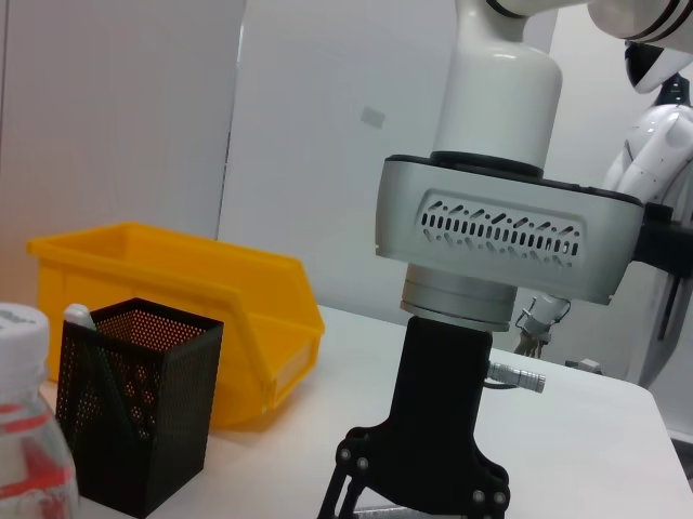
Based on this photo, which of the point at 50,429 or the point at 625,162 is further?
the point at 625,162

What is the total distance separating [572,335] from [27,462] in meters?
2.529

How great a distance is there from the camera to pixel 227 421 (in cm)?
50.9

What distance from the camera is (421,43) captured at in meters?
0.838

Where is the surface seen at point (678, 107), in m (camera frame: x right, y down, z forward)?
(0.913, -0.418, 1.796)

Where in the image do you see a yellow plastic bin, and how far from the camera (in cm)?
[233, 297], 47.4 cm

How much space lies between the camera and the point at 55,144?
1.979 feet

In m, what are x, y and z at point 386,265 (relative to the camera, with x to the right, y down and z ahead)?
(0.064, 0.004, 0.898)

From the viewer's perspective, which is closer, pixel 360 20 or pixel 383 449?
pixel 383 449

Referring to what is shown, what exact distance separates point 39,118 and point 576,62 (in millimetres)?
2150

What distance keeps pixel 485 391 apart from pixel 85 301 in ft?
1.324

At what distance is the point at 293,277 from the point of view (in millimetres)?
601

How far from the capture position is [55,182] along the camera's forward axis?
614 millimetres

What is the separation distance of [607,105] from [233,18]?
1835 millimetres

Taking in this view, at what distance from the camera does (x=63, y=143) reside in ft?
2.009

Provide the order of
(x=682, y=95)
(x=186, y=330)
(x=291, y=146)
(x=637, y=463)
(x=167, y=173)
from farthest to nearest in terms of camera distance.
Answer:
(x=682, y=95), (x=291, y=146), (x=167, y=173), (x=637, y=463), (x=186, y=330)

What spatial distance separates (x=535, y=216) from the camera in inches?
12.11

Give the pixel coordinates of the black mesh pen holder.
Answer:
(134, 416)

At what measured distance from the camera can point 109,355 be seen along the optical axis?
38.4cm
